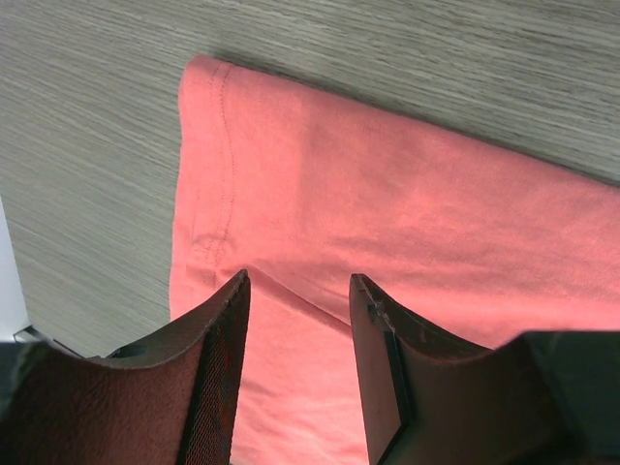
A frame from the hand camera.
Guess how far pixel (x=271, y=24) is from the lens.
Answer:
roughly 0.180 m
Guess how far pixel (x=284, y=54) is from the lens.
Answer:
roughly 0.183 m
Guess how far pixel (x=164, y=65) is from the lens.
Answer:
roughly 0.212 m
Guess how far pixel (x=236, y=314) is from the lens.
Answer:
roughly 0.114 m
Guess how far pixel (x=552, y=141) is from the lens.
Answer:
roughly 0.153 m
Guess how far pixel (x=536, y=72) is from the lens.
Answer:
roughly 0.146 m
